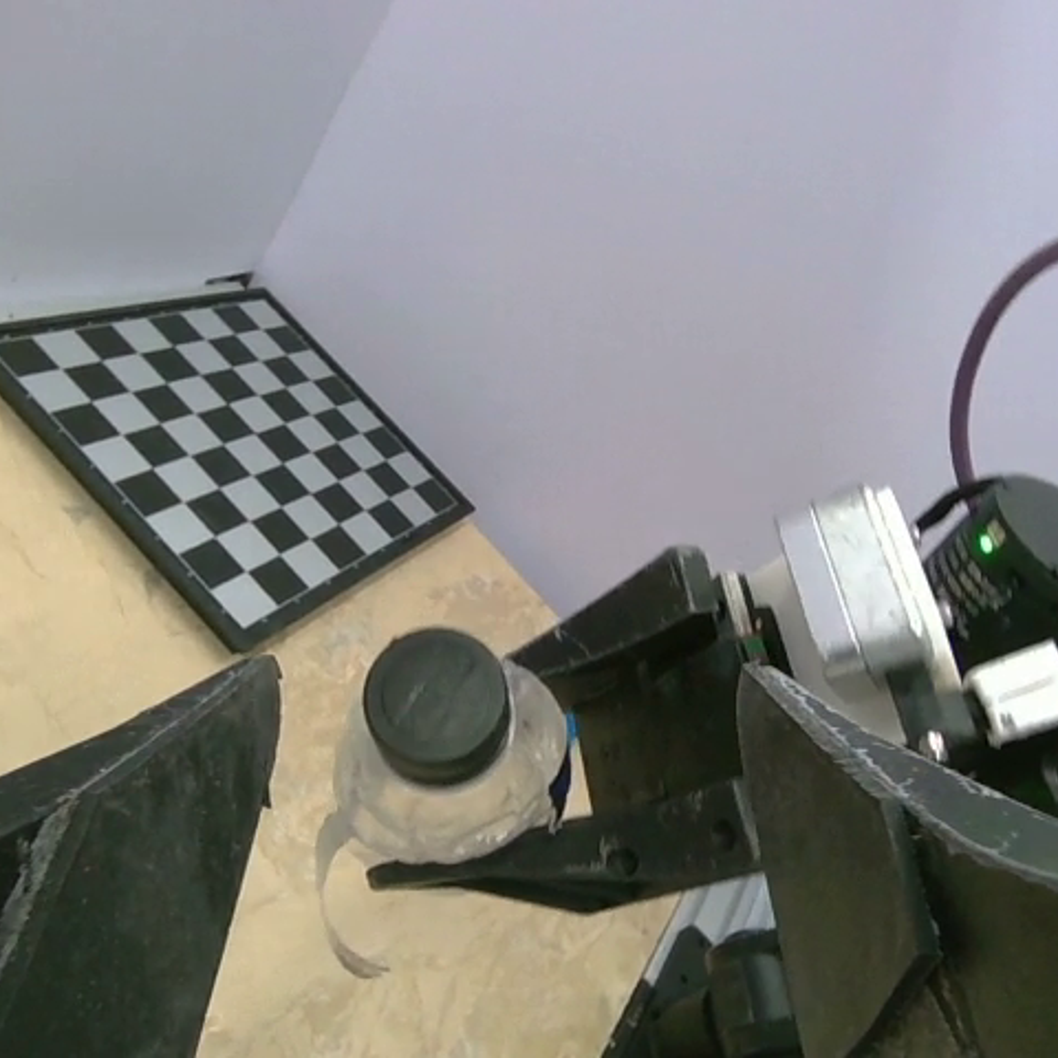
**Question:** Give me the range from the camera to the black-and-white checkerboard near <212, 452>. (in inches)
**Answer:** Approx. 27.0 in.

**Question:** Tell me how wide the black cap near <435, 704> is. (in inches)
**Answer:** Approx. 1.1 in.

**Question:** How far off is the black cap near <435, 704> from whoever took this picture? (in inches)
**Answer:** Approx. 6.8 in.

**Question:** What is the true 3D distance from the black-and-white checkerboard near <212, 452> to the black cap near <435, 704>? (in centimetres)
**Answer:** Approx. 57.9 cm.

